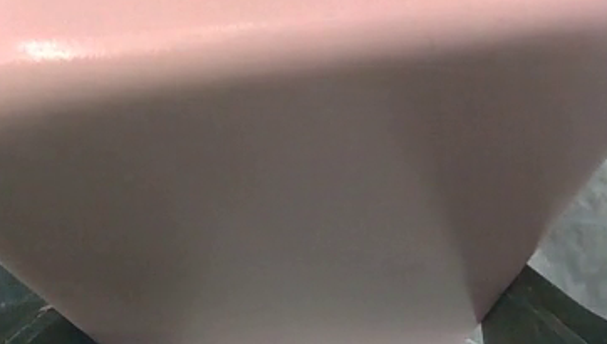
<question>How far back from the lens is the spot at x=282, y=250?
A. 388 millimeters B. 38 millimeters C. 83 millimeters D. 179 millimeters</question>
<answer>C</answer>
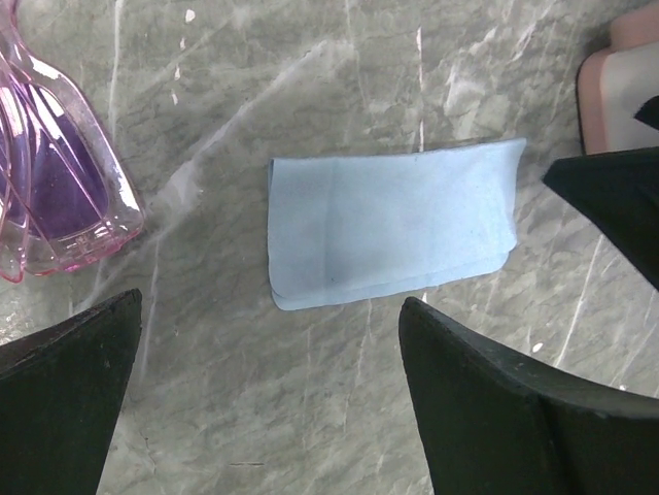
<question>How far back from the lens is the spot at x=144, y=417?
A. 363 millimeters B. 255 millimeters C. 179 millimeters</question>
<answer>C</answer>
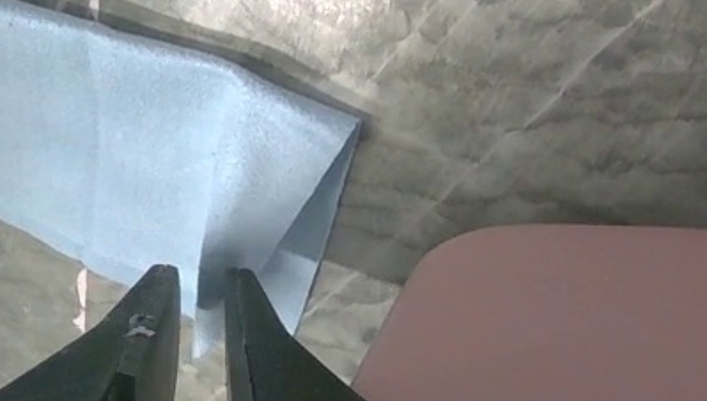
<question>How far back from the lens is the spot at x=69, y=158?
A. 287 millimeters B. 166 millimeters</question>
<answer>B</answer>
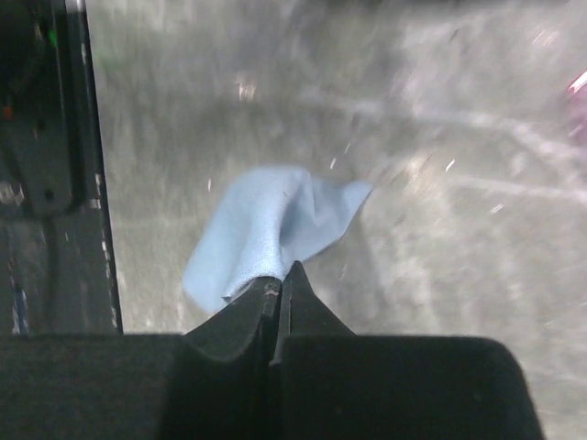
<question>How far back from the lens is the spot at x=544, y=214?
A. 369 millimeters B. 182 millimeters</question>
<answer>B</answer>
